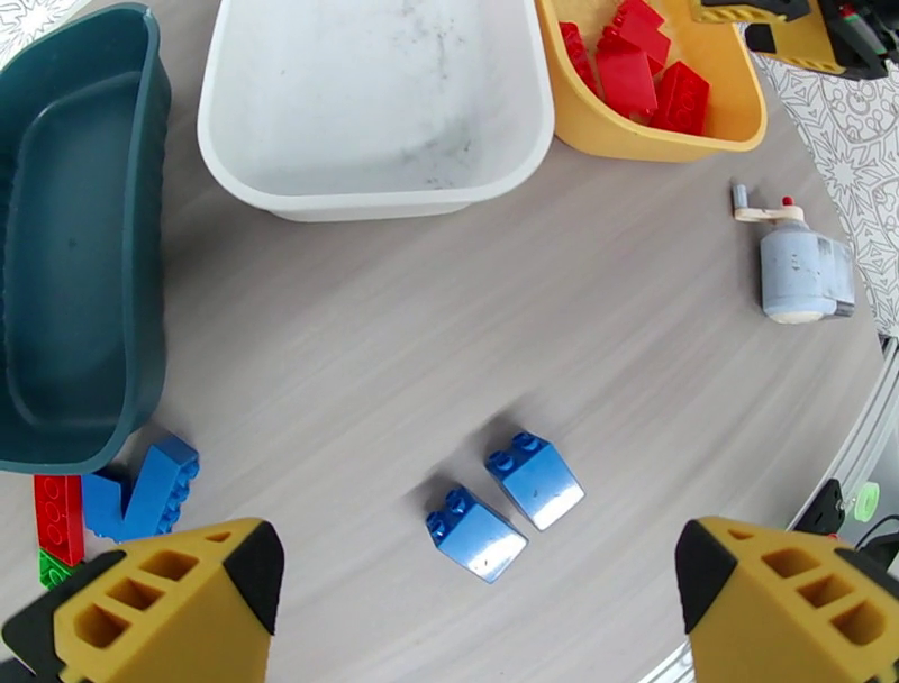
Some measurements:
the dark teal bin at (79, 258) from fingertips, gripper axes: left: 22.2 cm, up: 3.2 cm, forward: 13.6 cm
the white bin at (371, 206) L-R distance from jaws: left: 3.7 cm
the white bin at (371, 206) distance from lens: 17.6 cm
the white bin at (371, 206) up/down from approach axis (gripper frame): up: 4.7 cm
